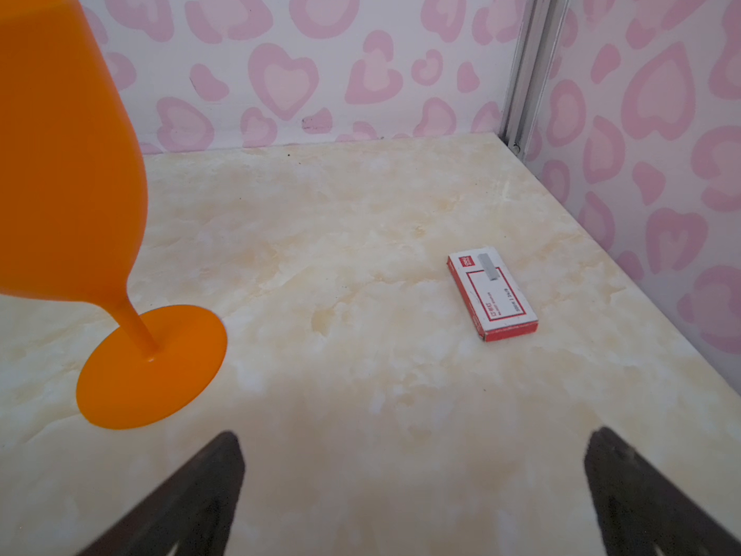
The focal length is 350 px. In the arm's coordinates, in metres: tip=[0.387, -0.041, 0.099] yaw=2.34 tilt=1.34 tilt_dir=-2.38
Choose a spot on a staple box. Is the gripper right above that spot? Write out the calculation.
Staple box: pixel (491, 296)
Where the gripper would land: (403, 548)
Error right in the picture ~ 0.057 m
Error up in the picture ~ 0.130 m
Picture right, in the arm's axes = (cos(yaw), sin(yaw)) = (cos(2.34), sin(2.34)) = (-0.696, 0.718)
Picture up, in the arm's axes = (-sin(yaw), cos(yaw)) = (-0.718, -0.696)
Move = error right * picture right + error up * picture up = 0.057 * (-0.696, 0.718) + 0.130 * (-0.718, -0.696) = (-0.133, -0.050) m
New position = tip + move = (0.387, -0.041) + (-0.133, -0.050) = (0.254, -0.091) m
Distance to move = sqrt((-0.133)**2 + (-0.050)**2) = 0.142 m
Lined up (within 0.02 m)? 0.142 >= 0.02, so no
